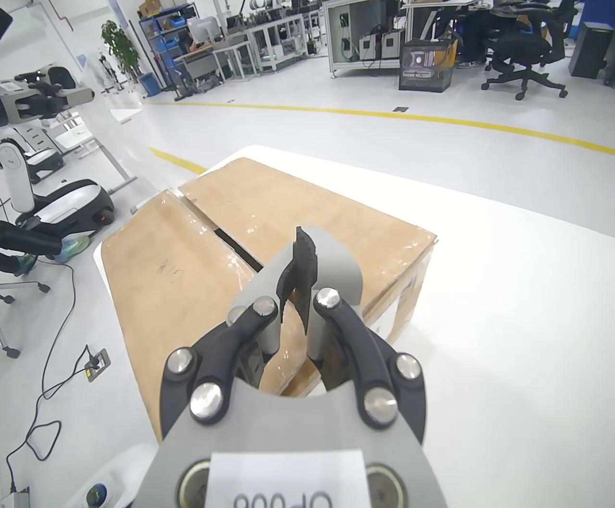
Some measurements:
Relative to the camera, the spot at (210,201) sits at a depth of 29 cm.
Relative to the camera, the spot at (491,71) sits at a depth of 231 cm.
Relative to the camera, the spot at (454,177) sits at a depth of 138 cm.
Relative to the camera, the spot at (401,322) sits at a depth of 26 cm.
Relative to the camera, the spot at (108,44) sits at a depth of 418 cm.
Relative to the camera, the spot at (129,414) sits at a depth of 85 cm.
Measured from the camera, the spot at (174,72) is 446 cm away.
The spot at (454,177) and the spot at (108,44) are 667 cm apart.
